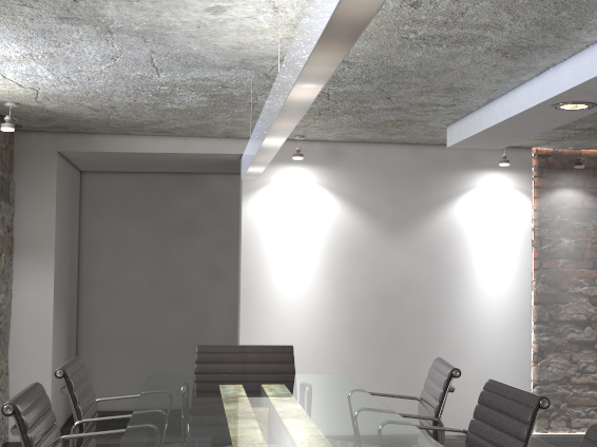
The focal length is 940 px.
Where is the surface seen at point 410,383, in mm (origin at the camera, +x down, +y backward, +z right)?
(1171, -6816, 824)

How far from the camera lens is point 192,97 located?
520 cm

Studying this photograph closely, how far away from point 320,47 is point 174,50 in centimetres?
241

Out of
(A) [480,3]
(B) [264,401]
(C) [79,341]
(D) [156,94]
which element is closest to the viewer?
(A) [480,3]

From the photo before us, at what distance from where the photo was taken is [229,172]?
26.4 feet

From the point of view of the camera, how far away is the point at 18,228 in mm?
6565

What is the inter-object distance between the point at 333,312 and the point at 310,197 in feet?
2.79

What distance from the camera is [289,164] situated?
6.80 m

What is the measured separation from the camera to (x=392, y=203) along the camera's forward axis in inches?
270

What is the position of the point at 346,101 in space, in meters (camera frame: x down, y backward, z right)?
(-0.68, -5.23, 0.27)

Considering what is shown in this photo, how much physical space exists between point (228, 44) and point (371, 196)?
3.05m

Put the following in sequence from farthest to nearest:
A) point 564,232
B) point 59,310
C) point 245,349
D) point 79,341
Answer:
point 79,341 → point 59,310 → point 564,232 → point 245,349

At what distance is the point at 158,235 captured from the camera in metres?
8.02

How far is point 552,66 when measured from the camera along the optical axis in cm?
425

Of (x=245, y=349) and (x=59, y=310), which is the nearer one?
(x=245, y=349)

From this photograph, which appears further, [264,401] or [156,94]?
[156,94]

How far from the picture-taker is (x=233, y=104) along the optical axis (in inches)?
213

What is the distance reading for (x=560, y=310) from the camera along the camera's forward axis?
639 cm

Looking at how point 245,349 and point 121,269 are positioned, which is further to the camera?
point 121,269

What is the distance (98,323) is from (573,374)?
394cm

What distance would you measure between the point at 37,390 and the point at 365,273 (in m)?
4.12

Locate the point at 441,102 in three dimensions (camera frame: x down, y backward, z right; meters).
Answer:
(-0.68, -5.21, 0.80)

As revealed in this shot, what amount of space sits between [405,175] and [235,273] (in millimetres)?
1952
